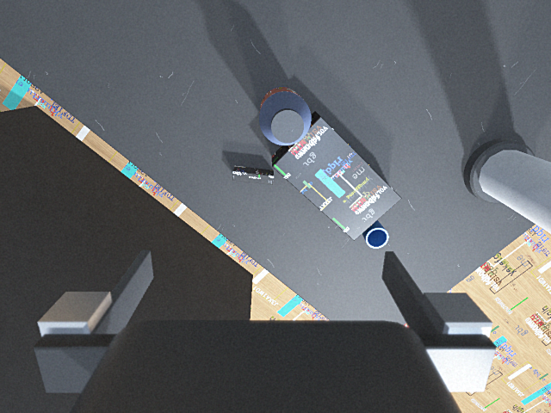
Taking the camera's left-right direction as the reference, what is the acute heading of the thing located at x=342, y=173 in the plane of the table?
43°.

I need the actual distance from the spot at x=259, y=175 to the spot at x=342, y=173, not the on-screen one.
107 mm.

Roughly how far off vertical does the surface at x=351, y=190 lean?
90°.

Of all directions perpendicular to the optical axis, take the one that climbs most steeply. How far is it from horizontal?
22°.

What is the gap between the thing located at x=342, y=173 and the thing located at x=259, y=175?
12 mm.

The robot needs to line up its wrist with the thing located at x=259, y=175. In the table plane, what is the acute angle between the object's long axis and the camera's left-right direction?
7°.

